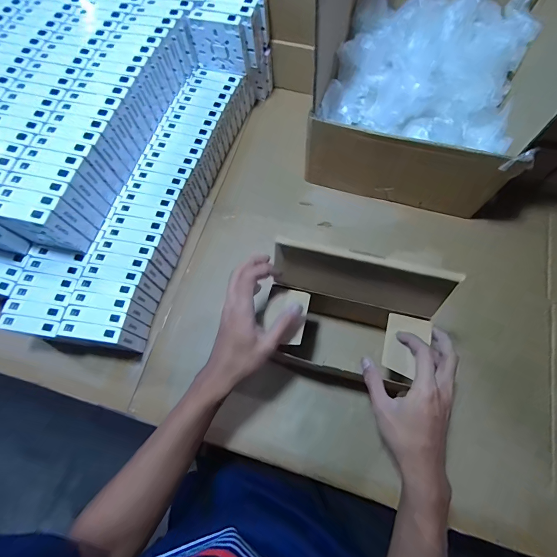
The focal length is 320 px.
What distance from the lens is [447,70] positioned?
49.7 cm

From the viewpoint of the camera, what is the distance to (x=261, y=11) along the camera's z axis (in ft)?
1.728

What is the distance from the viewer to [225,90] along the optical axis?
56.5 cm

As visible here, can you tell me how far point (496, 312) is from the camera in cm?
48.4

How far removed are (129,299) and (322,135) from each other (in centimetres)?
37.7

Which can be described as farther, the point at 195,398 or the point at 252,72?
the point at 252,72

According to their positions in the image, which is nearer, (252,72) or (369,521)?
(369,521)

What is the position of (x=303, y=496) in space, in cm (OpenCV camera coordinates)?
(3.4, 30.0, 43.4)

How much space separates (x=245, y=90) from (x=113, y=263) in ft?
1.337

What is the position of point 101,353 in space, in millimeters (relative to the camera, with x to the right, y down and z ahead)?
(-279, 119, 497)

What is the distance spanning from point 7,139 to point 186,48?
321 mm

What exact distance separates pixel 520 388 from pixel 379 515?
268mm

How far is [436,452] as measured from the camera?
1.077ft

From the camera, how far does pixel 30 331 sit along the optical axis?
0.426 metres

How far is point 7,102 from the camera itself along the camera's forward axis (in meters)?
0.452

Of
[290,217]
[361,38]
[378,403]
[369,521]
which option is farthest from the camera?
[290,217]

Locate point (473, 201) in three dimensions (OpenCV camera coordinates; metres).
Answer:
(0.328, -0.130, 0.531)

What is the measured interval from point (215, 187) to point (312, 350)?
35.7 centimetres

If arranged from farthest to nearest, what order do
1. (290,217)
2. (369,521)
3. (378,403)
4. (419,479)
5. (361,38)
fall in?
(290,217)
(361,38)
(369,521)
(378,403)
(419,479)

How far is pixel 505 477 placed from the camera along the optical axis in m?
0.418

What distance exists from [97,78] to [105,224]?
0.713ft

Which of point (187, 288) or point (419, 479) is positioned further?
point (187, 288)

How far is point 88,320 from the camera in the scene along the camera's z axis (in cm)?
43.3
